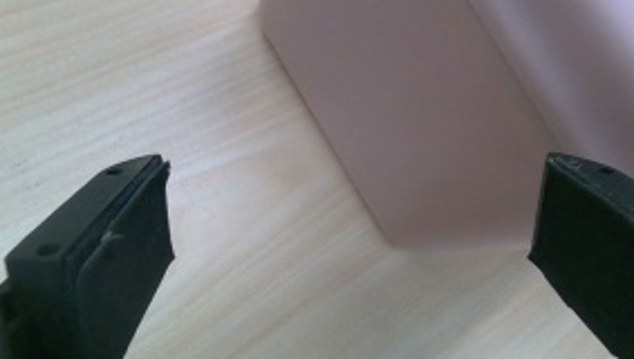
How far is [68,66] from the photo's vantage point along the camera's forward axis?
205 mm

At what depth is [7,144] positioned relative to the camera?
0.193 meters

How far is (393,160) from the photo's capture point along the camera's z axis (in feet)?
0.606

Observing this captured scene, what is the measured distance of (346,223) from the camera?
227 mm

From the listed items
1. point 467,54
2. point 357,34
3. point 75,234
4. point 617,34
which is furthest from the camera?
point 357,34

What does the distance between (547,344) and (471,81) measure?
6.72 inches

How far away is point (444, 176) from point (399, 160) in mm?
23

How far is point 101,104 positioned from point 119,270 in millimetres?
151

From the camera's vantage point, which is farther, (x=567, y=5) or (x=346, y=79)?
(x=346, y=79)

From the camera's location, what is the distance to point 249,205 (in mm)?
216

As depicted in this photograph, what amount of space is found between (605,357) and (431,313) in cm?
9.7

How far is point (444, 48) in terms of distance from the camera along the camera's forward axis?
12.9 cm

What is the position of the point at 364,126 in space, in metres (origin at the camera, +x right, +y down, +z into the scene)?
(0.018, -0.021, 0.190)

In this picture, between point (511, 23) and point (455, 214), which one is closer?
point (511, 23)

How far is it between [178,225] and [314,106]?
3.12 inches

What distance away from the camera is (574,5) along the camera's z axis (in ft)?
0.307

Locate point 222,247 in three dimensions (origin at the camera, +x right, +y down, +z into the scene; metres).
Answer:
(-0.040, 0.029, 0.210)

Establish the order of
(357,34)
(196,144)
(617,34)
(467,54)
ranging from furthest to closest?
(196,144) > (357,34) > (467,54) > (617,34)

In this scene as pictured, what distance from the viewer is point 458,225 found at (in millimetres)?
172

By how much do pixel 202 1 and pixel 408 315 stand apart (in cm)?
17.6

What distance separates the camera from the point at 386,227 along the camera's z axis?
0.221 m

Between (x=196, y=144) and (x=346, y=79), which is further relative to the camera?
(x=196, y=144)

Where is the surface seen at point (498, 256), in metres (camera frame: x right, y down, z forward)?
(0.089, 0.038, 0.243)
